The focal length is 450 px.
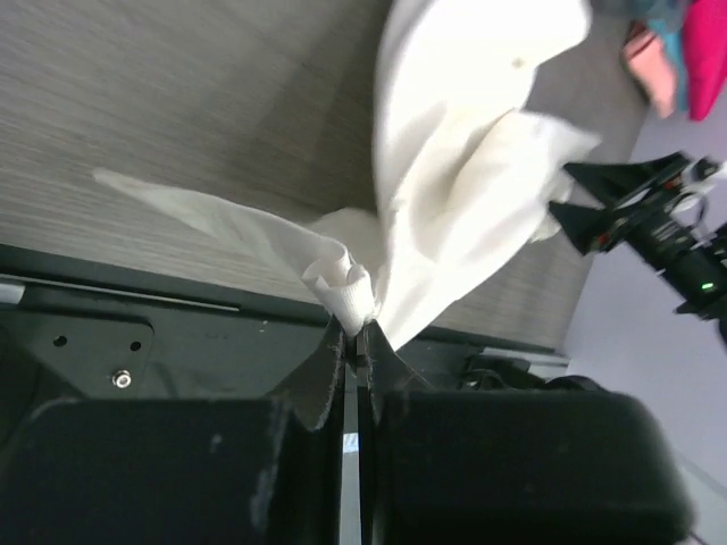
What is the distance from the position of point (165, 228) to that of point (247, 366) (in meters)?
0.122

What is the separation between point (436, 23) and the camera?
12.51 inches

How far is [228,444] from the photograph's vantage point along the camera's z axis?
0.032 m

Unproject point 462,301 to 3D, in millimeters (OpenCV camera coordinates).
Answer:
(116, 31, 525)

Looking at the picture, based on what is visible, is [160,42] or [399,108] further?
[399,108]

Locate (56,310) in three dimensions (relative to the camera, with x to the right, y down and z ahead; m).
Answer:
(-0.167, 0.019, 0.239)

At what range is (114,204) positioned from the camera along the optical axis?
0.245m

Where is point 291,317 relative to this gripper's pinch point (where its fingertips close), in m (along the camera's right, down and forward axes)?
(-0.055, 0.016, 0.209)

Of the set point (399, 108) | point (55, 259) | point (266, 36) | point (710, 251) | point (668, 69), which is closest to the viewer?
point (55, 259)

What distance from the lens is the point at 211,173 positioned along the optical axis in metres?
0.278

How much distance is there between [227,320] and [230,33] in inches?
7.24

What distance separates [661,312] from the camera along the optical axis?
779 mm

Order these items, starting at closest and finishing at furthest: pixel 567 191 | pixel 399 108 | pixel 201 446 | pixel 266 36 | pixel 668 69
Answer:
pixel 201 446 → pixel 266 36 → pixel 399 108 → pixel 567 191 → pixel 668 69

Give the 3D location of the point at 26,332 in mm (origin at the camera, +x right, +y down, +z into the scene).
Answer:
(-176, 30, 230)

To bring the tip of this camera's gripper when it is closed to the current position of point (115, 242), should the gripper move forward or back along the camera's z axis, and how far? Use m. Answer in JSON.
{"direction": "forward", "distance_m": 0.101}

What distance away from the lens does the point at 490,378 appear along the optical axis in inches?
23.36

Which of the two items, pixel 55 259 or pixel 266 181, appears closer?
pixel 55 259

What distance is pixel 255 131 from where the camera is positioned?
0.290 m

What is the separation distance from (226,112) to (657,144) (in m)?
0.845

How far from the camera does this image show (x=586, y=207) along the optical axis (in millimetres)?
562

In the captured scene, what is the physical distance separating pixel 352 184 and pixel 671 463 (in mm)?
340

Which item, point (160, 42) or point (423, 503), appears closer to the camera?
point (423, 503)

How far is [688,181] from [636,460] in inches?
24.46

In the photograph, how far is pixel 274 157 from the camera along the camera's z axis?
1.001ft

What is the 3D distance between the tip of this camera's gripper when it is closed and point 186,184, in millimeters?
175

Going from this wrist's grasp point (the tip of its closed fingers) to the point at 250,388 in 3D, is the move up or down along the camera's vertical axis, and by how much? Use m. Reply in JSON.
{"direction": "down", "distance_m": 0.069}

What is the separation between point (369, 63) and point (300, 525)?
1.126 feet
